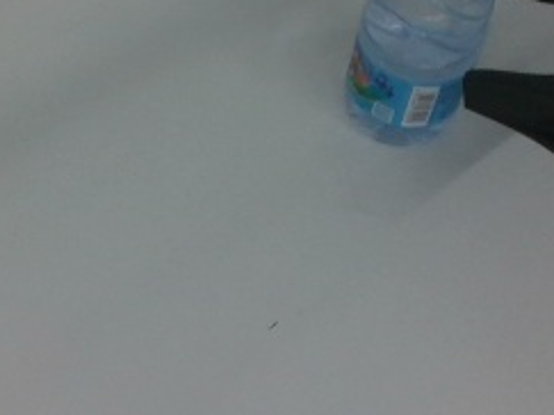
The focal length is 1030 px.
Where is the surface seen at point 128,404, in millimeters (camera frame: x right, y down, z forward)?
(-70, 92, 485)

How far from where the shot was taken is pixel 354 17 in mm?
624

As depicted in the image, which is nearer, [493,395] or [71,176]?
[493,395]

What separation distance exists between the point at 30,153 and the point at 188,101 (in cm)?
9.4

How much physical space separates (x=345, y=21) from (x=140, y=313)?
22.7 centimetres

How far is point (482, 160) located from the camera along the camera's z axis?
577mm

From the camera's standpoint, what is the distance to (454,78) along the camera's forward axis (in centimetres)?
53.5

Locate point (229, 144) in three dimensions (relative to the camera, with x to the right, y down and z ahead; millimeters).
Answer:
(-26, -35, 570)

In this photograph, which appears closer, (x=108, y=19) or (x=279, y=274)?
(x=279, y=274)

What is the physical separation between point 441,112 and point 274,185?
0.10 meters

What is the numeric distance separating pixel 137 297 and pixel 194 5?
200 millimetres

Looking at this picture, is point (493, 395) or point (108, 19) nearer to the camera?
point (493, 395)

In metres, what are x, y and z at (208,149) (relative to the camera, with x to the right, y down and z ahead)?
(-0.038, -0.032, 0.567)

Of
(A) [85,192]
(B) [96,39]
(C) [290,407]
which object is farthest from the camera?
(B) [96,39]

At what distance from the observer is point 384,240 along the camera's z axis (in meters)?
0.55

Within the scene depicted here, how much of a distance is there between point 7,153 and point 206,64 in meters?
0.13

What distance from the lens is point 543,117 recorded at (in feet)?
1.59

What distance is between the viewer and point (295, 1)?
0.63 metres

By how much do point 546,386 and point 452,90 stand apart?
0.15 meters

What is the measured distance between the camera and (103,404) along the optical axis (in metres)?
0.48

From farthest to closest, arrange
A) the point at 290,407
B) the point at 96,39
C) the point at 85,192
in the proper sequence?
the point at 96,39 → the point at 85,192 → the point at 290,407

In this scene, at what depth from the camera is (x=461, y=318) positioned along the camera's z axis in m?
0.52

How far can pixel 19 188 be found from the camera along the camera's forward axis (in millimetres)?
543
